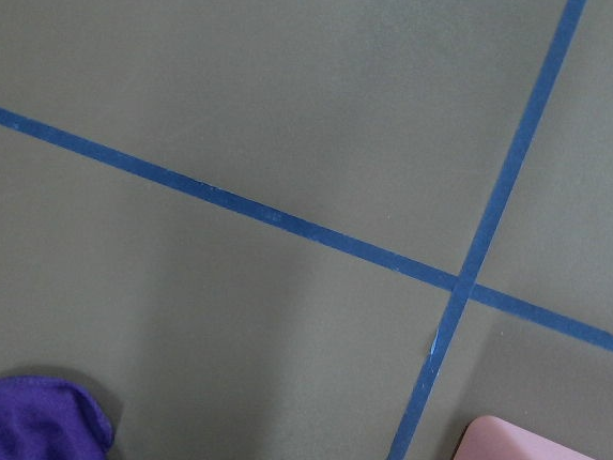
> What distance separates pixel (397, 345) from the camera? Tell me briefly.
That's 296 millimeters.
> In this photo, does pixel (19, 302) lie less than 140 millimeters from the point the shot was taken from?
nope
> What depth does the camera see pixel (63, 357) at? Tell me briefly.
307 millimeters or so.
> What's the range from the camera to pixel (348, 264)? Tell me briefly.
Around 295 millimeters.
